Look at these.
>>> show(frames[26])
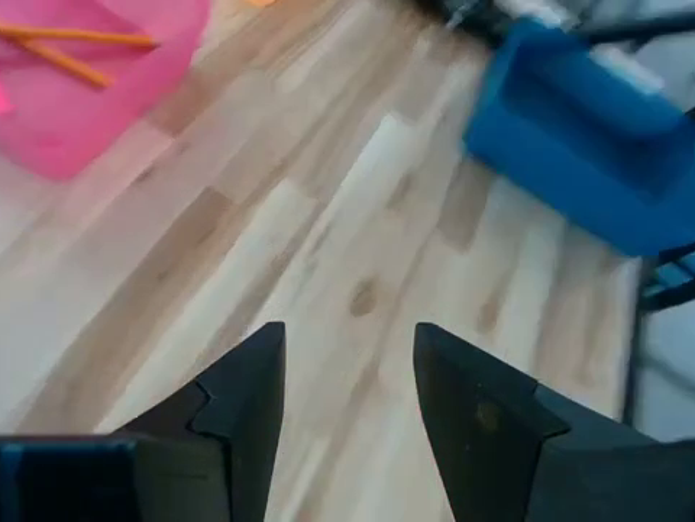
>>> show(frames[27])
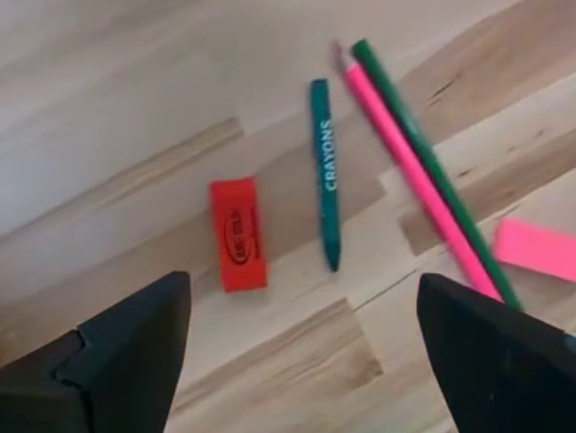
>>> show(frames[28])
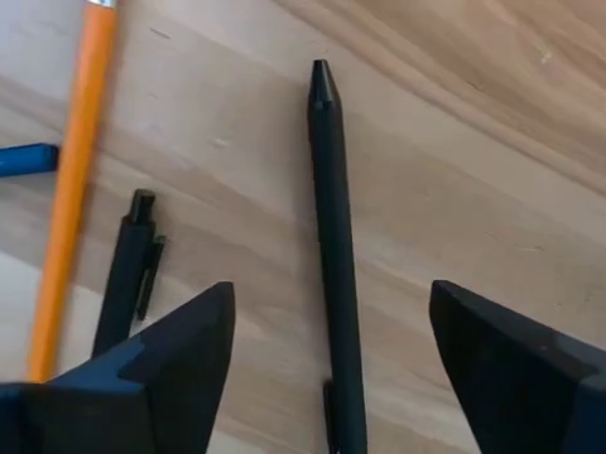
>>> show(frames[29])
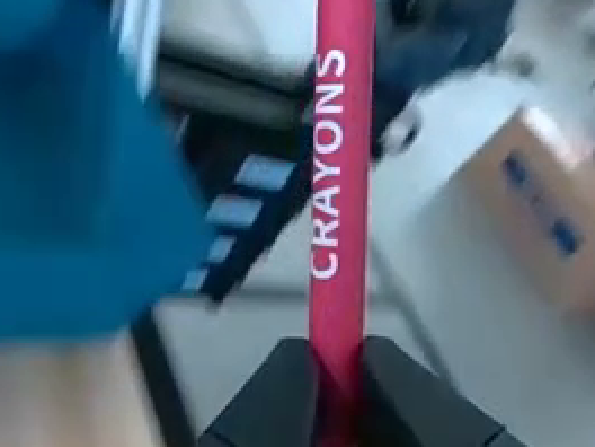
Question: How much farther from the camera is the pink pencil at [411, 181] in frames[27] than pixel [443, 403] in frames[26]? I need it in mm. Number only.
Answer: 140

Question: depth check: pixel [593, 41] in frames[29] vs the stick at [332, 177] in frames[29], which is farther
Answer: pixel [593, 41] in frames[29]

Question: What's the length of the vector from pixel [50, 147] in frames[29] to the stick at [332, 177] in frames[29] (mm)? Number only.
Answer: 318

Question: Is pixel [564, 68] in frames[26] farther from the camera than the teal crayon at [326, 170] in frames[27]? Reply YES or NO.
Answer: YES

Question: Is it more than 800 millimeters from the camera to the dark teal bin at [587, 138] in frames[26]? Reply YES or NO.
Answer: NO

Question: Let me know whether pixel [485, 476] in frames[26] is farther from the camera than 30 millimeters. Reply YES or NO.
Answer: YES

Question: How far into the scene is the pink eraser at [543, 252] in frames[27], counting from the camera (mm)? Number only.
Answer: 241

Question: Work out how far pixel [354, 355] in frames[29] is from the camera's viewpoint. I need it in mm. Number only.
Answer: 98

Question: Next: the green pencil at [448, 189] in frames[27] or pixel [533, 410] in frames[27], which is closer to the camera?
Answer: pixel [533, 410] in frames[27]

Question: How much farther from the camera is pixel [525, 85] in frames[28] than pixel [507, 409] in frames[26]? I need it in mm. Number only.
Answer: 55

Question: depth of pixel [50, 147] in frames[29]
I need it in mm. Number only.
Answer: 383

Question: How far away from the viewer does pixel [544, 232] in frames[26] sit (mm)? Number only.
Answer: 499

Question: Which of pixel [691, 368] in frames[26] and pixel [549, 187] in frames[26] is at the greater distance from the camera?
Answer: pixel [691, 368] in frames[26]

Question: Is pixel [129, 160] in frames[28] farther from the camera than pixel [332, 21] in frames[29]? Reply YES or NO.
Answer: YES

